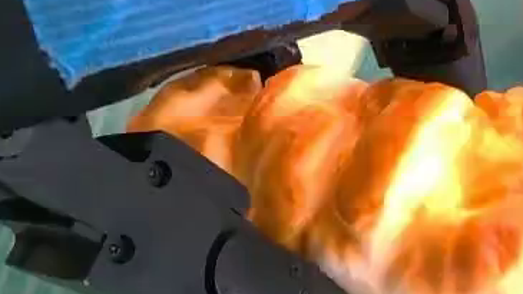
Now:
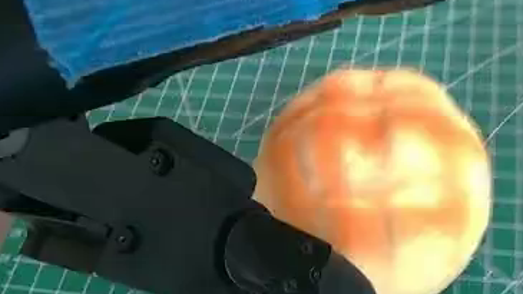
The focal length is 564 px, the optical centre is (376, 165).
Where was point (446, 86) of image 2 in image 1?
hidden
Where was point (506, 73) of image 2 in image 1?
out of view
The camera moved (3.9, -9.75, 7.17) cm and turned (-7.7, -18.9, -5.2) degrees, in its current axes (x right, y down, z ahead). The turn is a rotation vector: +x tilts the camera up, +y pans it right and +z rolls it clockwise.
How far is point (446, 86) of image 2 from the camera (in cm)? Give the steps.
In image 1: hidden, so can't triangulate
Depth by eye ≈ 22.2 cm
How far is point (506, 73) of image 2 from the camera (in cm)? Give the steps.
In image 1: out of view, so can't triangulate
Depth by eye ≈ 22.3 cm
